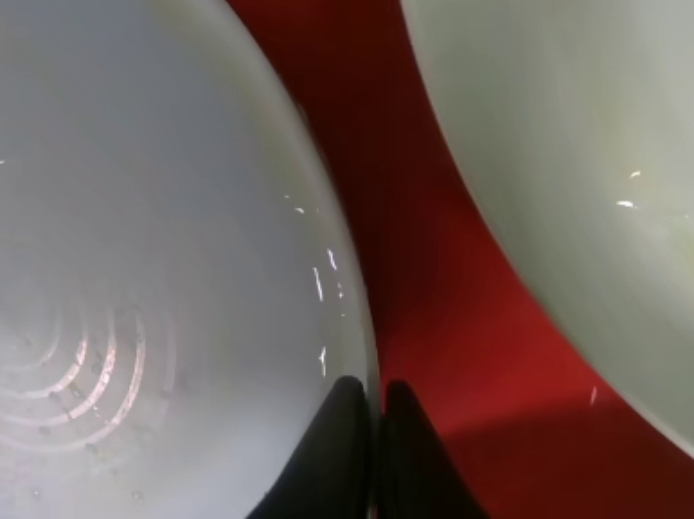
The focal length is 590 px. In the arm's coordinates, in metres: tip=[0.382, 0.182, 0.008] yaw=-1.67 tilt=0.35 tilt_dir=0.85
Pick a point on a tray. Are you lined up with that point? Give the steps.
Tray: at (430, 268)
Spot straight below the gripper: (392, 364)
Gap right in the picture: about 0.007 m
Gap up in the picture: about 0.020 m
Picture right, in the arm's axes = (cos(yaw), sin(yaw)) = (cos(-1.67), sin(-1.67)) = (-0.099, -0.995)
Picture up, in the arm's axes = (-sin(yaw), cos(yaw)) = (0.995, -0.099)
Move = gap right * picture right + gap up * picture up = 0.007 * (-0.099, -0.995) + 0.020 * (0.995, -0.099) = (0.019, -0.009) m
New position = tip + move = (0.382, 0.182) + (0.019, -0.009) = (0.401, 0.173) m
Length of the move = sqrt(0.019^2 + (-0.009)^2) = 0.021 m
Lined up (within 0.02 m)? 0.021 >= 0.02, so no
